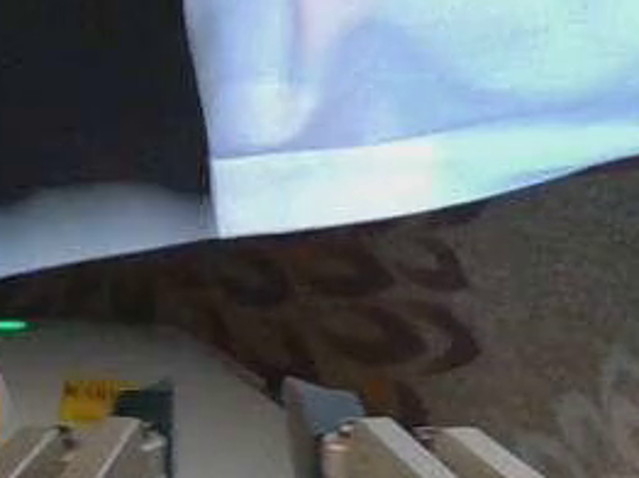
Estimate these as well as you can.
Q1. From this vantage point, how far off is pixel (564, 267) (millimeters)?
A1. about 837mm

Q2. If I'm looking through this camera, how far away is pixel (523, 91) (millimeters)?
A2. about 334mm

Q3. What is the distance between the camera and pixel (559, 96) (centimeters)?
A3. about 33.8cm

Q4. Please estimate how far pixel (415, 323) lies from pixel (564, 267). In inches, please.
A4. about 5.7in

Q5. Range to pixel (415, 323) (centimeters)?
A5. about 78.6cm

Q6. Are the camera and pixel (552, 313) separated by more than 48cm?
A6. yes

